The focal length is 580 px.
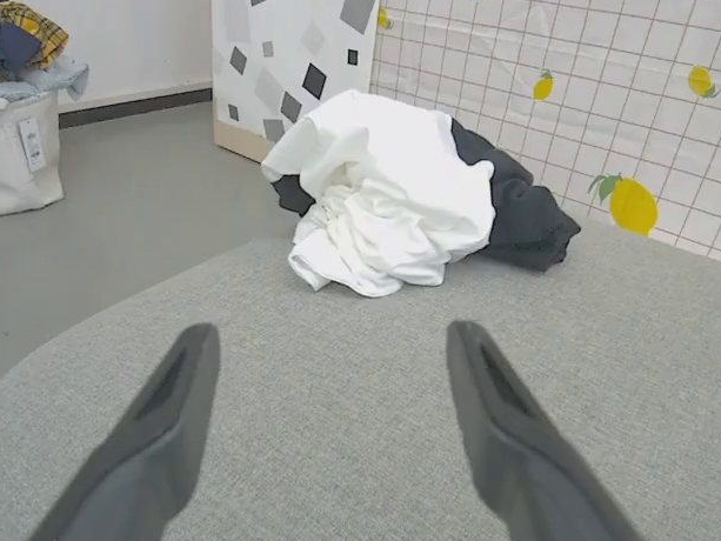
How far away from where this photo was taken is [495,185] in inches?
16.55

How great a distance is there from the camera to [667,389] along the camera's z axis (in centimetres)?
32.8

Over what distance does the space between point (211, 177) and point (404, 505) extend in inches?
50.49

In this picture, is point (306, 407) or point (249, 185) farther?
point (249, 185)

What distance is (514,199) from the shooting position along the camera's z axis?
41.7cm

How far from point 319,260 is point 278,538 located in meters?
0.20

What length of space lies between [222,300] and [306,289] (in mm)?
57

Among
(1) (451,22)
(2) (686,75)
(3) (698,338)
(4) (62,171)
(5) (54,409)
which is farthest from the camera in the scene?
(4) (62,171)

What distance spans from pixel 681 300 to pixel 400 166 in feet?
0.71

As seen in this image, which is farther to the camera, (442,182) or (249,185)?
(249,185)

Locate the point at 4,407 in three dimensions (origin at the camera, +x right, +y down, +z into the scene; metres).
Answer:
(-0.188, 0.072, 0.286)

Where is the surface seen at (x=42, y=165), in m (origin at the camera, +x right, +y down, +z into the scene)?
(-0.667, -0.223, 1.177)

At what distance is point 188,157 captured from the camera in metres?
1.54

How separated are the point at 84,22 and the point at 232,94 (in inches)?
19.24

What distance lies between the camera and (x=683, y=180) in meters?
0.93

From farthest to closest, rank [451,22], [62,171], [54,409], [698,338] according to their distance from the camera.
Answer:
[62,171]
[451,22]
[698,338]
[54,409]

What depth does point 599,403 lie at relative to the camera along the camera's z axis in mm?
314

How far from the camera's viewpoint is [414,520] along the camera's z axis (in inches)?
9.78

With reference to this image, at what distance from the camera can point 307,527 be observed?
24.0 cm

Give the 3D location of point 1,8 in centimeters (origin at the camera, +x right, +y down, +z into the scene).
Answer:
(-68.4, -50.2, 106.9)

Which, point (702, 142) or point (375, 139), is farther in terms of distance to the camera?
point (702, 142)

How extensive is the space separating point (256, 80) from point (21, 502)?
1.29 meters

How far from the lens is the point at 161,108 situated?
185.8 cm
